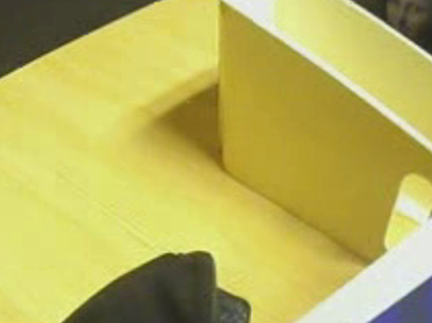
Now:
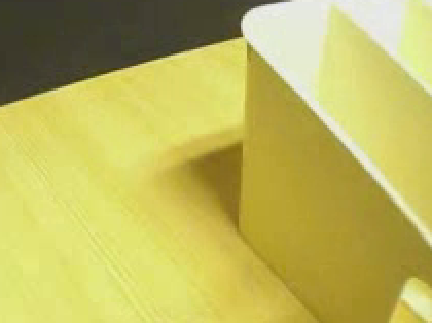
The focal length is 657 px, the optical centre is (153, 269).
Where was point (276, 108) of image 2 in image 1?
[249, 51]
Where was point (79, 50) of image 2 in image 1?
[25, 36]
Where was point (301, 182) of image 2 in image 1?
[280, 113]
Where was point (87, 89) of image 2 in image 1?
[36, 71]
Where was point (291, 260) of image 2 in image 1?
[280, 185]
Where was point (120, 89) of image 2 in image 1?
[67, 66]
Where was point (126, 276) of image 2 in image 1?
[145, 230]
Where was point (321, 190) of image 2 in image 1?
[315, 120]
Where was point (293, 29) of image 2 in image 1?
out of view
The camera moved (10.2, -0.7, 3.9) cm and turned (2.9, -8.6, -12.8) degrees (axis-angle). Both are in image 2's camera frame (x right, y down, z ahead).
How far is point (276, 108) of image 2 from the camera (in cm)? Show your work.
Same point in image 1: (249, 51)
Lens distortion: too large to triangulate
Estimated depth ≈ 40.9 cm
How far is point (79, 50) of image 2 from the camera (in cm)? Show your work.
Same point in image 1: (25, 36)
Lens distortion: too large to triangulate
Estimated depth ≈ 64.4 cm
